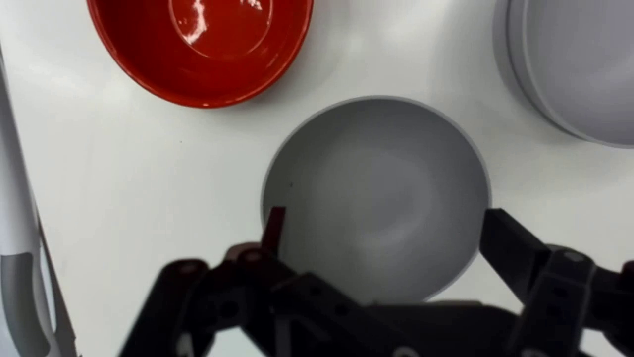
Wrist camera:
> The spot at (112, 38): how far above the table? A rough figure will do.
~5 cm
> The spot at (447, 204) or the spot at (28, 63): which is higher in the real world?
the spot at (447, 204)
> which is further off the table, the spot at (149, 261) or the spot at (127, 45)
the spot at (127, 45)
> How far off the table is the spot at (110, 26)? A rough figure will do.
~5 cm
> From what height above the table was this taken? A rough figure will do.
~33 cm
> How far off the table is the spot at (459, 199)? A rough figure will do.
~3 cm
